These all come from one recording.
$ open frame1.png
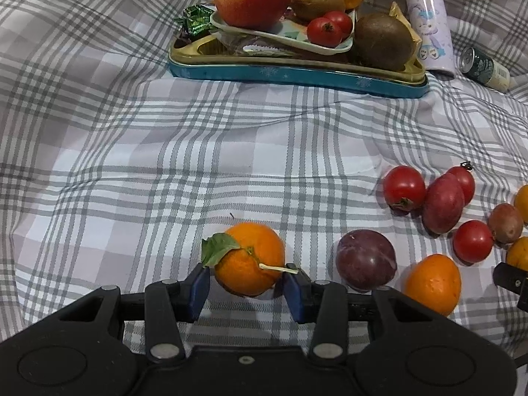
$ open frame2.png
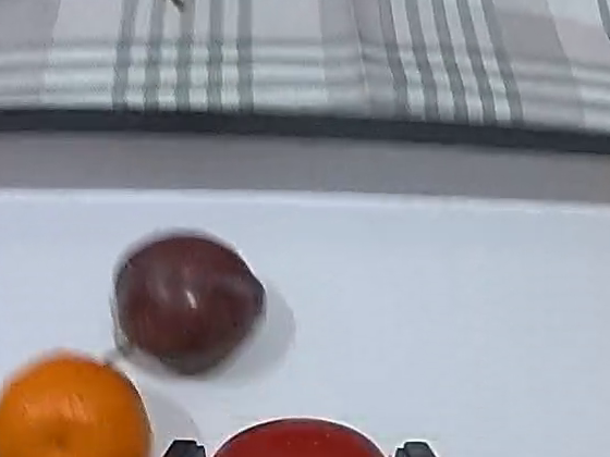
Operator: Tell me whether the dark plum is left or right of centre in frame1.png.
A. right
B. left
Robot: A
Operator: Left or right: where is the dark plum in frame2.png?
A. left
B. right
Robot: A
